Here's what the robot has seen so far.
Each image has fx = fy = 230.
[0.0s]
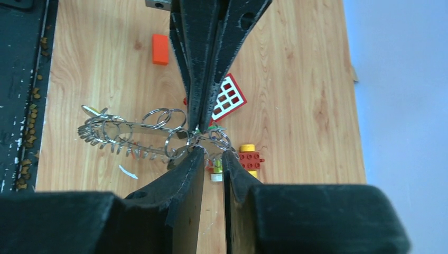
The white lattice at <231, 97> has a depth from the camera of 40.9cm.
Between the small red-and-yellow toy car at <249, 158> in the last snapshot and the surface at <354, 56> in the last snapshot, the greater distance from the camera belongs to the surface at <354, 56> in the last snapshot.
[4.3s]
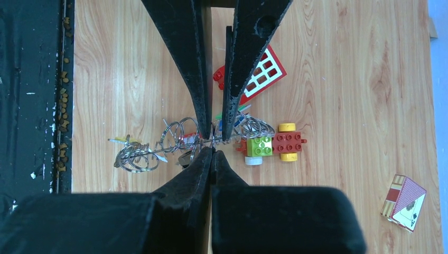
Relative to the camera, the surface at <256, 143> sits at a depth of 32.5cm.
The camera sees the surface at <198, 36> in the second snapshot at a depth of 8.6cm.
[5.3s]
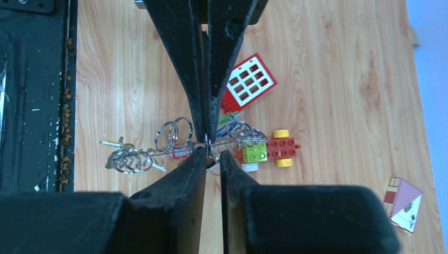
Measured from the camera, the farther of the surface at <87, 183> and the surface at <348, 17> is the surface at <348, 17>.
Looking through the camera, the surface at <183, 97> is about 36.7cm away.
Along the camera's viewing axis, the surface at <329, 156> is 43.2cm out.
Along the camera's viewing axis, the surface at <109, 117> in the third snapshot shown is 33.2cm out.
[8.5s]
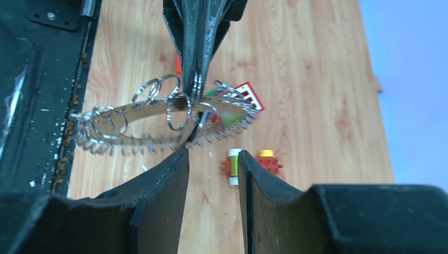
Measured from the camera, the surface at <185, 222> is 36.3cm away.
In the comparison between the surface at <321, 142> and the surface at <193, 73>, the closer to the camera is the surface at <193, 73>.
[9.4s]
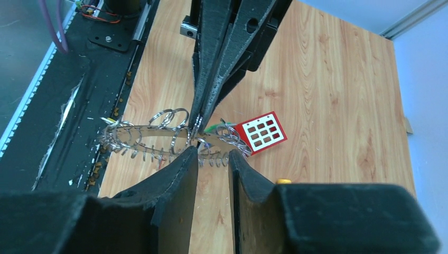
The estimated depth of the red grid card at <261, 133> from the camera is 43.7cm.
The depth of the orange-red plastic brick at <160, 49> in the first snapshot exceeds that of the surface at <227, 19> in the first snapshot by 27.1cm.
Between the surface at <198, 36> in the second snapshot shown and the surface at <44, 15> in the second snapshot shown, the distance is 33.0cm.
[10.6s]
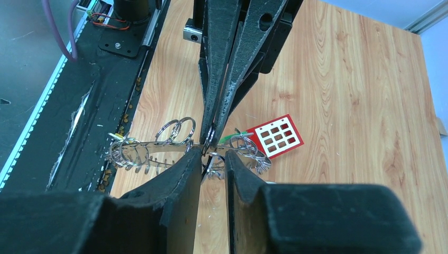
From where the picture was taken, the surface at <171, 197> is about 7.1cm away.
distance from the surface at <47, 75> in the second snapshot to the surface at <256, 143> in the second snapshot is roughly 29.6cm
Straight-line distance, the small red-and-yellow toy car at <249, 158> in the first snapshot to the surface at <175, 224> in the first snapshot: 34.7cm.
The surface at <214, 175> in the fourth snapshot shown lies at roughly 40.1cm from the camera.
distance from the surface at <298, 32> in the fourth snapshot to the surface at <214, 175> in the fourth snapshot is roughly 42.6cm
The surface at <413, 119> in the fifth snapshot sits 62.6cm from the camera.
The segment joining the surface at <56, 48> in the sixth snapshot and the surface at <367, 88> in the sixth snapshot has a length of 66.9cm.
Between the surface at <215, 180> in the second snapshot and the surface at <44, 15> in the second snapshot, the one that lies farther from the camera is the surface at <44, 15> in the second snapshot.
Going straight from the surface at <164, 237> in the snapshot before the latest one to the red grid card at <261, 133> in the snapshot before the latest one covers 38.2cm.
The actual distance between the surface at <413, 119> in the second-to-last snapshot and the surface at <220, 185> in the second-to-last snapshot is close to 58.9cm.
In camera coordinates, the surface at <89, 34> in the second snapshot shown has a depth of 31.4cm.
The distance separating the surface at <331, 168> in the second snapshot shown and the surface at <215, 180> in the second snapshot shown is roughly 38.6cm.
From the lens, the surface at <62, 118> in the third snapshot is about 31.8cm away.
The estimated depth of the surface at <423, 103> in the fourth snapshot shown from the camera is 54.1cm.
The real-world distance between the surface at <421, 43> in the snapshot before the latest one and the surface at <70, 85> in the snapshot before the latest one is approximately 90.1cm.
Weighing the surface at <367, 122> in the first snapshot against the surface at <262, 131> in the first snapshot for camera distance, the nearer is the surface at <262, 131> in the first snapshot.
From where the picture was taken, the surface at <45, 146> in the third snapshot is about 30.5cm away.
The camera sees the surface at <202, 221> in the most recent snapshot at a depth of 36.7cm.
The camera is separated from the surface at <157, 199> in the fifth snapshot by 6.9cm.
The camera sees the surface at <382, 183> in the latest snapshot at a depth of 47.4cm.
